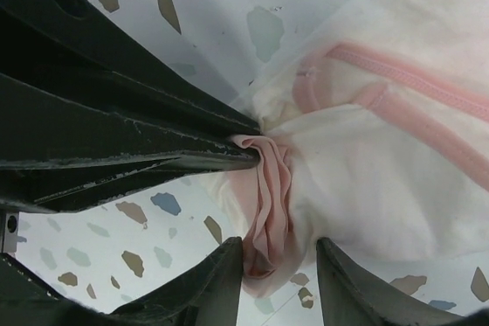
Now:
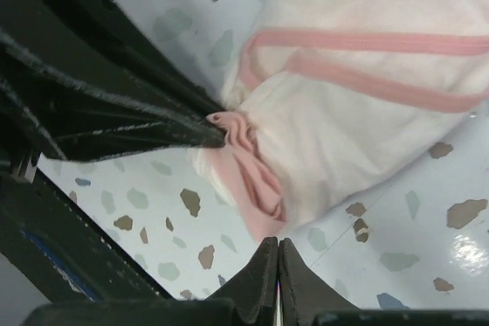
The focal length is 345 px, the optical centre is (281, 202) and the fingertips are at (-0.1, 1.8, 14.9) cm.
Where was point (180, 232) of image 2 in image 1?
[127, 290]
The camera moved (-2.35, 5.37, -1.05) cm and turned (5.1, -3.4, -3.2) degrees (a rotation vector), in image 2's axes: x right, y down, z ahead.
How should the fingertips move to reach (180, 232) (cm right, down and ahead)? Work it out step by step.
Match in image 1: (127, 290)
Lens distortion: small
Corrected for the turn = (127, 290) rotated by (-5.1, 3.4, 3.2) degrees = (142, 313)
Disparity in y = 313 - 232 = 81 px
Pixels from centre = 313 - 202 = 111 px
Depth = (focal length · move down - pixels from centre · move ahead) / disparity = (345 · 5.37 - 111 · (-1.05)) / 81 = (1852.65 - (-116.55)) / 81 = 1969.2 / 81 = 24.3 cm
Right of the camera = (x - centre x) · depth / focal length = (180 - 281) · 24.3 / 345 = -7.1 cm
Down from the camera = (y - centre y) · depth / focal length = (232 - 202) · 24.3 / 345 = 2.1 cm
Offset = (right, down, depth) - fingertips = (-7.1, 2.1, 24.3) - (-0.1, 1.8, 14.9) = (-7.0, 0.3, 9.4) cm
Would the fingertips close on that exact spot? no
